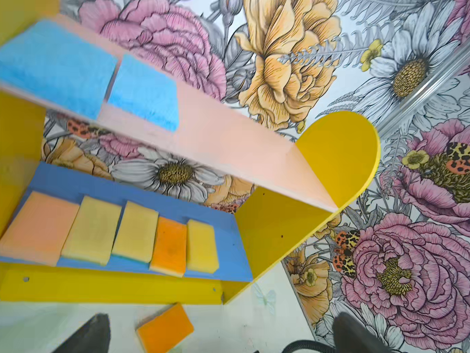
<question>Tap the yellow sponge at (x=202, y=261) on its left side, camera view. Does the yellow sponge at (x=202, y=261) end up closer or farther, relative to the blue sponge at (x=48, y=63)?</question>
<answer>Farther</answer>
<question>Would denying that the yellow sponge at (x=202, y=261) is to the left of the blue sponge at (x=48, y=63) be a mistake?</question>
<answer>No</answer>
